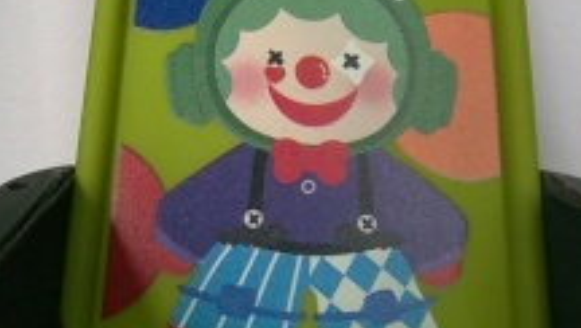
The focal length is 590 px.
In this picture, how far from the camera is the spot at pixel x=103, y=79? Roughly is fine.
approximately 0.08 meters

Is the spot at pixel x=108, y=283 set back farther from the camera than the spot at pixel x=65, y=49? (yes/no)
no

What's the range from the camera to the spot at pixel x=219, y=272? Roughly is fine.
approximately 0.08 meters

